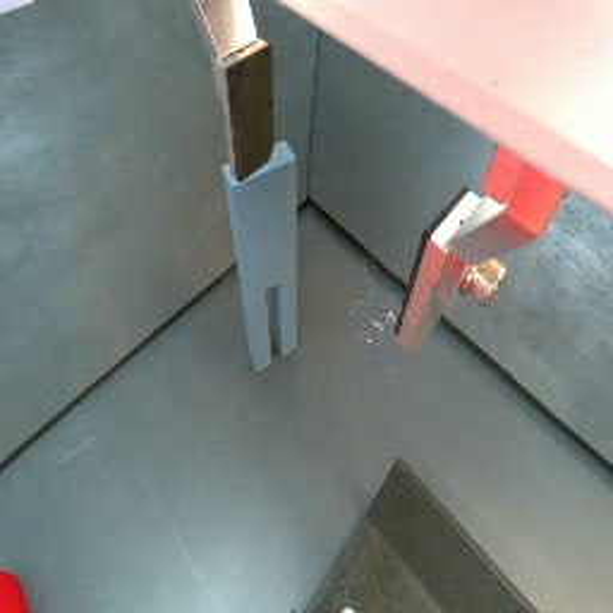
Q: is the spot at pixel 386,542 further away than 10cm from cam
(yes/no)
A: yes
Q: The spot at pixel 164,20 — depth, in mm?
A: 327mm
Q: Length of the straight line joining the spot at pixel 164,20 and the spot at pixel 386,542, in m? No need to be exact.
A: 0.36m
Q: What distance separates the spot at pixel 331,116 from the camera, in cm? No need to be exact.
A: 40cm
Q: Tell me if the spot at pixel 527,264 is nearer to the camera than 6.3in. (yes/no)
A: no
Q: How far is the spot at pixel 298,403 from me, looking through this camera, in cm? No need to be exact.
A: 31cm
